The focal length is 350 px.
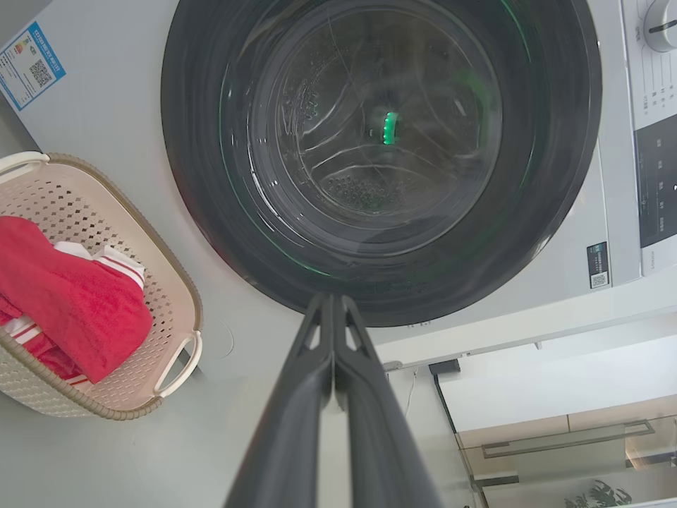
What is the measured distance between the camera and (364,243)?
43.6cm

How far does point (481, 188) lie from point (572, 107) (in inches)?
4.24

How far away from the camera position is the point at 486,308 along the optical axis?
0.450m

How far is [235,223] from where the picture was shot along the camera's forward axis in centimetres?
40.3

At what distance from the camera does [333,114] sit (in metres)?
0.407

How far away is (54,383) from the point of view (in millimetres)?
268

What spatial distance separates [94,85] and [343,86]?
0.280 metres

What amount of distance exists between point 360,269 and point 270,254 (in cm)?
11.0

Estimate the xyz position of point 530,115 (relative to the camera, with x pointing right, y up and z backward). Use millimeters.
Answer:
(189, 136, -339)

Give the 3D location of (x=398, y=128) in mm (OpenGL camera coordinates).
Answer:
(70, 143, -400)

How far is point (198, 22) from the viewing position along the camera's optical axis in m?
0.324

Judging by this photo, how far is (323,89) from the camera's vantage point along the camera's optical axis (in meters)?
0.399

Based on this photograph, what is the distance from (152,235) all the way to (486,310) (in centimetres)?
43.9

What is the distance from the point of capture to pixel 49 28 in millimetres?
367

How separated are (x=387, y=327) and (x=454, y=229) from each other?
14.5 cm

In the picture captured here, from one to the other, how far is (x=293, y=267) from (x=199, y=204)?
5.10 inches

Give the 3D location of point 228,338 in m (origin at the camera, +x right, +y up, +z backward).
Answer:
(-0.168, -0.130, -0.524)

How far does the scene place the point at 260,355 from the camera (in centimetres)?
53.0
